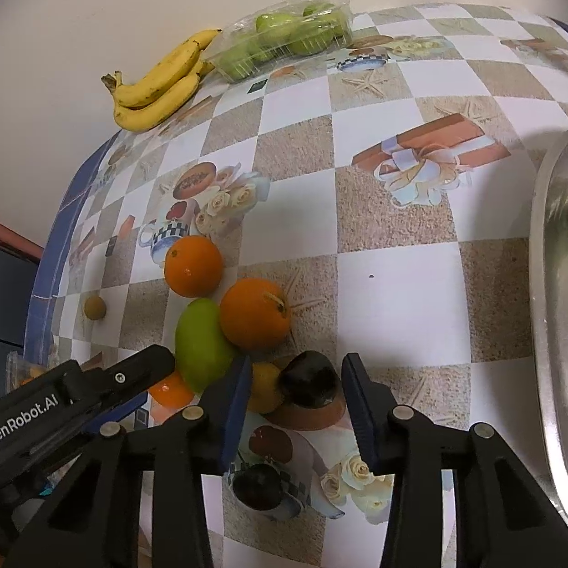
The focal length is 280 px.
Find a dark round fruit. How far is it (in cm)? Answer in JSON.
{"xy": [309, 382], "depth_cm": 11.6}
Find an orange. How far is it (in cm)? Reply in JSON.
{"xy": [193, 265], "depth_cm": 15.8}
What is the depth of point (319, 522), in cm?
10.9
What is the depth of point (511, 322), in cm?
10.2
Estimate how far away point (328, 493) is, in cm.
11.4
